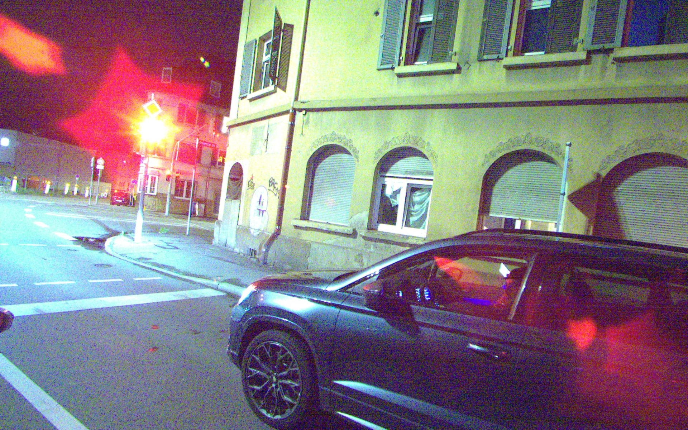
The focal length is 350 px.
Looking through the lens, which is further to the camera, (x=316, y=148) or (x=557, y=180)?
(x=316, y=148)

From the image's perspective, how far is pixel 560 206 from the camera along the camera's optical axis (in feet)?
20.5

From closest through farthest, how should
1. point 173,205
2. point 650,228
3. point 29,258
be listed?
1. point 650,228
2. point 29,258
3. point 173,205

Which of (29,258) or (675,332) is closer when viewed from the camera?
(675,332)

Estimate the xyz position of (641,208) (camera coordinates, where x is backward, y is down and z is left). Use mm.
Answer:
(-5767, -262, -4827)

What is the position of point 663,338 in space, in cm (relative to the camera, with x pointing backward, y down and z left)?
(-271, 84, -244)

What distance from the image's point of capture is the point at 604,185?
5957 mm

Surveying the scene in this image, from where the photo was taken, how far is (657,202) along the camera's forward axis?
18.6 ft

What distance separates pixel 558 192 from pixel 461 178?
1.69 meters

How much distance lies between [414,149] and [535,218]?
2680 millimetres

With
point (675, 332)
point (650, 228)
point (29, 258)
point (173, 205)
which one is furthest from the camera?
point (173, 205)

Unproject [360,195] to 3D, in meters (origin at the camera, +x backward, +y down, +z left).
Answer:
(-7.84, -0.63, -0.32)

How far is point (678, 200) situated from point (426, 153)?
407 centimetres

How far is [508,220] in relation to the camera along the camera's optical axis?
7.26 m

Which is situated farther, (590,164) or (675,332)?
(590,164)

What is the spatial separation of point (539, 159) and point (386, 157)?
294 centimetres

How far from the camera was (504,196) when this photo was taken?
6661 millimetres

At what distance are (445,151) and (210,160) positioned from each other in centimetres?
2909

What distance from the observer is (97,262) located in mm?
7535

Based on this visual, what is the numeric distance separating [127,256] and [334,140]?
5.75 m

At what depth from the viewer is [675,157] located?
18.0ft

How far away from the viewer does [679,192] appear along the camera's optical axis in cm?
554

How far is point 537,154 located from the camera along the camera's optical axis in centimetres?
647
